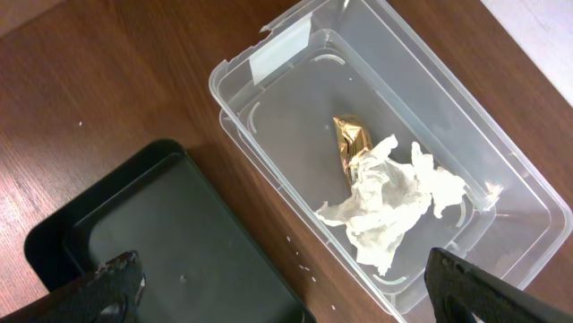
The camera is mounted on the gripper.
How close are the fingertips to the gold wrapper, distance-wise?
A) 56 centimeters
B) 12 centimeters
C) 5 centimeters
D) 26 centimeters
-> D) 26 centimeters
